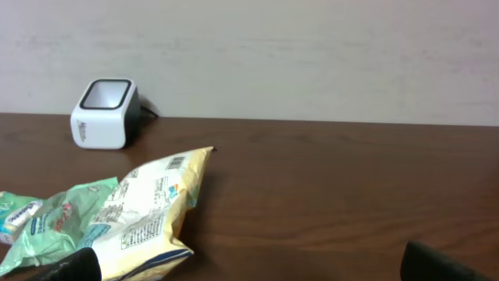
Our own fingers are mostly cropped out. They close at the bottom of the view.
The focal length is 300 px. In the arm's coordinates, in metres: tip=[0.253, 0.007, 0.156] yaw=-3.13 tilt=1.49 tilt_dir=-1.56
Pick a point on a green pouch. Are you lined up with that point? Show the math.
Green pouch: at (48, 240)
Spot straight below the gripper: below the picture
Error right in the picture ≈ -0.183 m
Error up in the picture ≈ 0.138 m
Picture right, in the arm's axes = (cos(yaw), sin(yaw)) = (cos(-3.13), sin(-3.13)) = (-1.000, -0.012)
Picture up, in the arm's axes = (-sin(yaw), cos(yaw)) = (0.012, -1.000)
Move = error right × picture right + error up × picture up = -0.183 × (-1.000, -0.012) + 0.138 × (0.012, -1.000) = (0.185, -0.136) m
New position = tip + move = (0.253, 0.007) + (0.185, -0.136) = (0.438, -0.129) m
Length of the move = √(0.185² + (-0.136)²) = 0.230 m
Lined up (within 0.02 m)? 0.230 ≥ 0.02, so no
